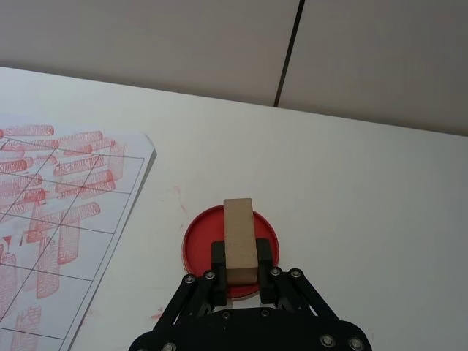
From the image, the width of the stamp is estimated at 0.7in.
The estimate for the length of the stamp is 2.0in.
The camera depth at the stamp is 6.6in.
